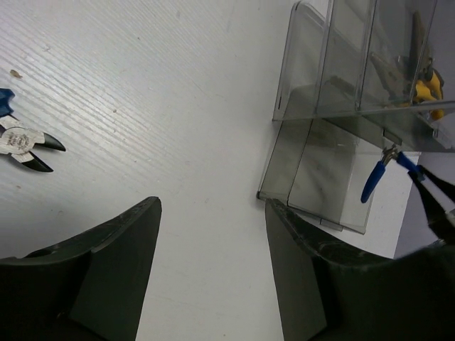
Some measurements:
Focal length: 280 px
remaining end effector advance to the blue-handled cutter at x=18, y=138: 5.2 centimetres
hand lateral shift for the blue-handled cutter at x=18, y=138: 13.1 centimetres to the left
